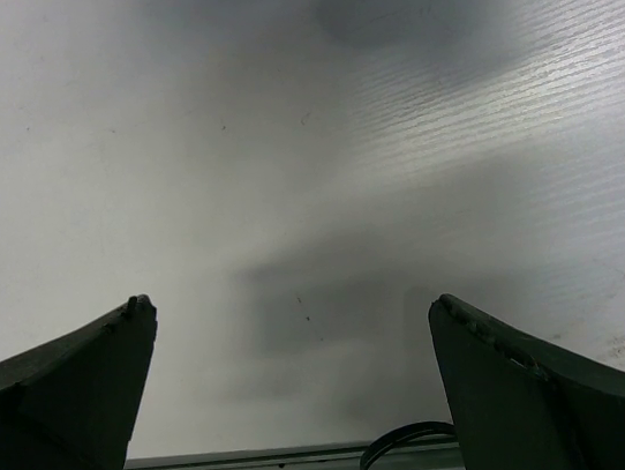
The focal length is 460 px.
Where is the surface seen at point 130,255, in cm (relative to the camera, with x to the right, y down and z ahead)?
(-9.5, 1.1, 23.3)

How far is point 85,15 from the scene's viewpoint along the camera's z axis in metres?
0.214

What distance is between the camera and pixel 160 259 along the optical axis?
227mm

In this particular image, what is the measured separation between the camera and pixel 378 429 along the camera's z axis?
205mm

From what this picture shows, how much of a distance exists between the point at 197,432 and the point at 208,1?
21.3 cm

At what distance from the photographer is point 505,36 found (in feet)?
0.520

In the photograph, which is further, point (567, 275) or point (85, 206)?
point (85, 206)

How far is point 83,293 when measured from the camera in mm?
249

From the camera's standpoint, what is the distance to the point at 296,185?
195 mm

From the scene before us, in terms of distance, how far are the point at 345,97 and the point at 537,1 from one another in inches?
2.86

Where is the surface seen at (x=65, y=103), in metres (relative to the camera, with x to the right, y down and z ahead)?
(-0.128, -0.068, 0.228)

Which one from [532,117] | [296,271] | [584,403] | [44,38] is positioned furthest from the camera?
[44,38]

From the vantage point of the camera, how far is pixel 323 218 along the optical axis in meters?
0.194

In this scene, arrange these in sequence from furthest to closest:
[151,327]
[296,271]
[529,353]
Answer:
1. [296,271]
2. [151,327]
3. [529,353]

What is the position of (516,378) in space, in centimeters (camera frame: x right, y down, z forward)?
(4.1, 2.9, 9.2)

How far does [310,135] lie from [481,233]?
7.8 cm

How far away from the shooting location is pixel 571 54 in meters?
0.153

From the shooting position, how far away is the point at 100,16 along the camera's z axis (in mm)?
211

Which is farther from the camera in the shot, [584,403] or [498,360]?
[498,360]

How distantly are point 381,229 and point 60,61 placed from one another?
0.182 m

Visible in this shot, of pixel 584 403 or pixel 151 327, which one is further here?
pixel 151 327

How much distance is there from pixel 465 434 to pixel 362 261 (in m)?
0.085

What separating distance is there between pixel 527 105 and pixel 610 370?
0.349 ft
